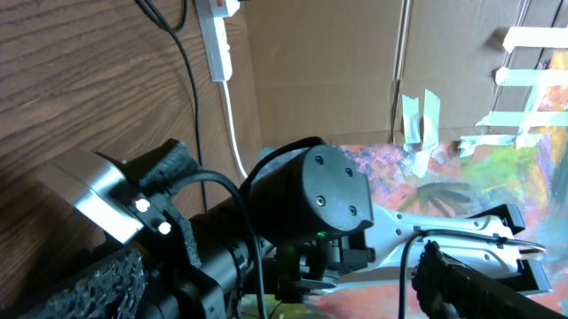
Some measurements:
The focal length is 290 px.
measured depth of the point at 514,255	30 cm
the point at 231,39 depth value	63 cm
closest to lens, the point at 374,136 or the point at 343,25	The point at 343,25
the point at 193,199 or the point at 192,293 farther away	The point at 193,199
estimated depth of the point at 475,108	90 cm
line length the point at 192,293 to the point at 475,108	102 cm
point-to-point distance the point at 343,25–the point at 374,136	36 cm
